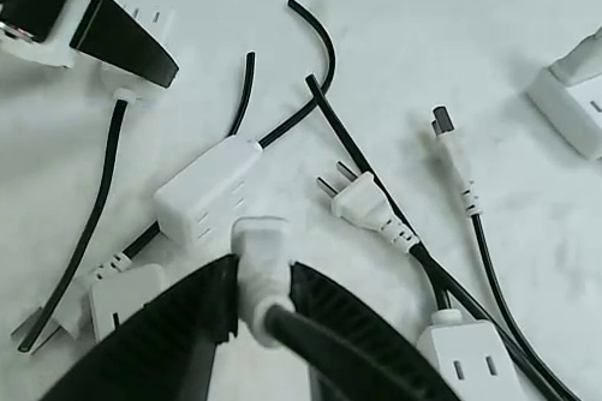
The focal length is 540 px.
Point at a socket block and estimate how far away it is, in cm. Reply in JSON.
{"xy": [206, 190], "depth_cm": 22.1}
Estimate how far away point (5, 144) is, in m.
0.280
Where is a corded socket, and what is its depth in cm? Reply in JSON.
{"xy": [588, 106], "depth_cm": 25.2}
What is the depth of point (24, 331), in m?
0.226
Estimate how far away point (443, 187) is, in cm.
25.4
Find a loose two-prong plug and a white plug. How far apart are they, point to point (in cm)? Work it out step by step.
Loose two-prong plug: at (365, 203), depth ~ 23.8 cm
White plug: at (261, 268), depth ~ 12.1 cm
Difference across the image ~ 4.5 cm
Depth difference = 23.8 - 12.1 = 11.7 cm
Total distance = sqrt(difference across the image**2 + depth difference**2) = sqrt(4.5**2 + 11.7**2) = 12.5 cm
